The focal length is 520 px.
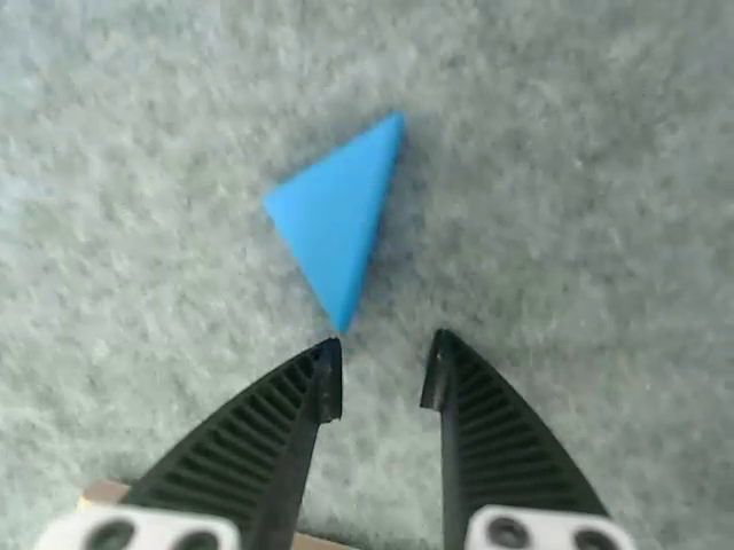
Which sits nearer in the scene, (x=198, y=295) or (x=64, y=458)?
(x=198, y=295)

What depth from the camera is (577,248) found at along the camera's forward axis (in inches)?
4.30

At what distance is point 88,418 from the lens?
14.4 centimetres

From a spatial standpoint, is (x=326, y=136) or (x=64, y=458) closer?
(x=326, y=136)

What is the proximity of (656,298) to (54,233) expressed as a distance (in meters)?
0.14

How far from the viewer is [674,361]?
11.0 centimetres

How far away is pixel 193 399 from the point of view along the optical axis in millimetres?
135

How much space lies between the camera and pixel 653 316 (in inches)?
4.29

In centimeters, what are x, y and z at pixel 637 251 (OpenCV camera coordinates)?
(5.6, -0.4, 10.7)

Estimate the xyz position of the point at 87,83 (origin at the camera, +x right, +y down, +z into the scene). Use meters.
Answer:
(-0.062, -0.042, 0.119)

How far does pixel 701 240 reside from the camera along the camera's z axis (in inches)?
4.07

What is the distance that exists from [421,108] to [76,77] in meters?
0.08

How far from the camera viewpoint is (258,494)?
83 millimetres

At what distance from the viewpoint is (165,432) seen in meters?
0.14

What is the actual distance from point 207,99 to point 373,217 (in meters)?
0.04

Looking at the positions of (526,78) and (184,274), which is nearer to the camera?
(526,78)

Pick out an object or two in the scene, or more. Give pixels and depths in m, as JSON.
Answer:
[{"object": "blue triangle", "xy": [337, 229], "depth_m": 0.110}]
